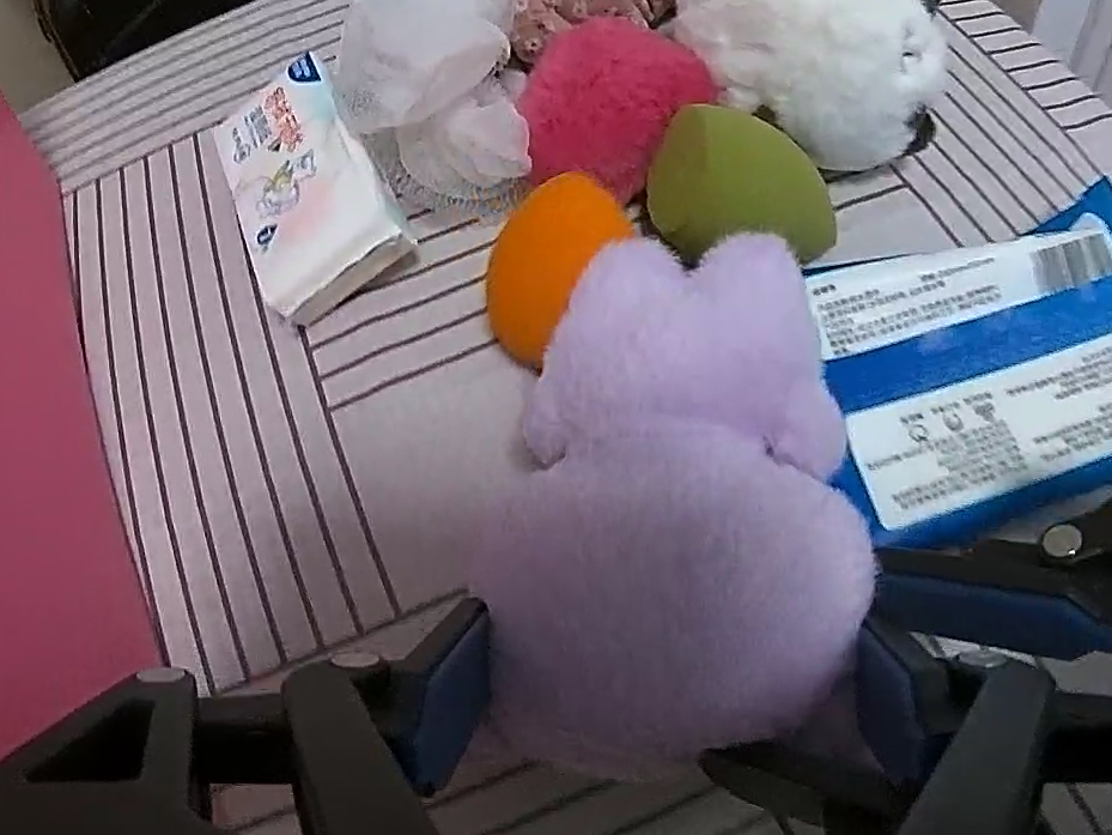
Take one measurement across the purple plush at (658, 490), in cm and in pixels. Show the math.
Actual size ≈ 8.5 cm
Edge pixels: (617, 242), (702, 752)
Size in the image = √((702 - 617)² + (752 - 242)²) = 517 px
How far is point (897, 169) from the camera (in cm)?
26.3
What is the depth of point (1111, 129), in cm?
27.8
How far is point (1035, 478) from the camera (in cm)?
19.7
